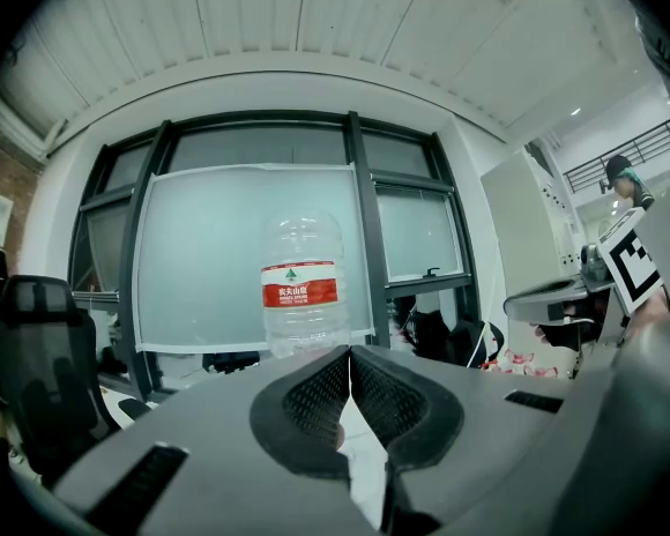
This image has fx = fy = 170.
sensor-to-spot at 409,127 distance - 1.335 m
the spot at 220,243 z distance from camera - 0.978 m
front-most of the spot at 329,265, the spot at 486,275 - the spot at 329,265
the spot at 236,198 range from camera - 1.024 m
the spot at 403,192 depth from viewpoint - 1.254 m
